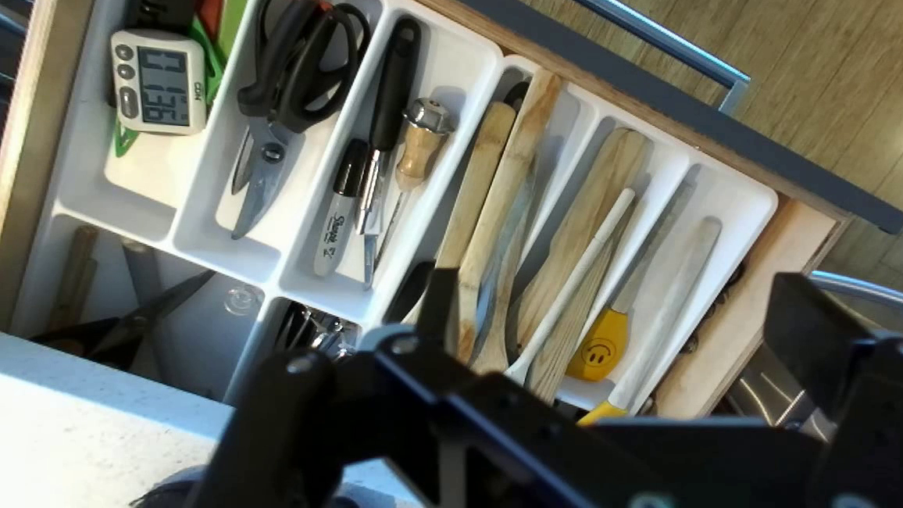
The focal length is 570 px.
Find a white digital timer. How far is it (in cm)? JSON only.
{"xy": [159, 81], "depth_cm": 45.7}
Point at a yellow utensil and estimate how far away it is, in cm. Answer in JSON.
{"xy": [598, 348], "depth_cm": 60.2}
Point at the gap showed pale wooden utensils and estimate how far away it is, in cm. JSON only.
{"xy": [601, 195], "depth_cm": 52.8}
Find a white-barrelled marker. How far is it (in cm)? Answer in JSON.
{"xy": [337, 215], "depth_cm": 52.4}
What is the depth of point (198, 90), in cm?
47.0
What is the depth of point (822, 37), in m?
1.394
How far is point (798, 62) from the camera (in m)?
1.411
